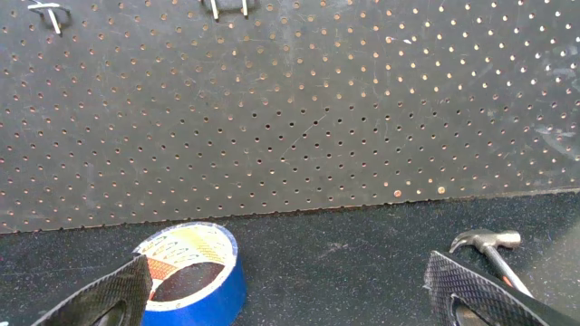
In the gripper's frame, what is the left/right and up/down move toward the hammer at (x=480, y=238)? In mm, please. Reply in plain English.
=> Go 178 millimetres right and 118 millimetres down.
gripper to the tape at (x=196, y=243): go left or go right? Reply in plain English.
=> For the tape at (x=196, y=243), it's left.
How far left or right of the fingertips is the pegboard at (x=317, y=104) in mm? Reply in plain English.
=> Maybe 26 millimetres right.
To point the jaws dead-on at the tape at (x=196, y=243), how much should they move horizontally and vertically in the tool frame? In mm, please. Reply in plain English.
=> Shift 88 millimetres left and 119 millimetres down.
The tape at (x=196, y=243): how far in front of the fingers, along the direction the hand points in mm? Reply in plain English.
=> It's 132 millimetres.
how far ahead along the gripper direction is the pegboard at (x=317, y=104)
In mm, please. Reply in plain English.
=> 231 millimetres.
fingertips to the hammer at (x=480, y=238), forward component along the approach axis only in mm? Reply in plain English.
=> I'd say 142 millimetres.
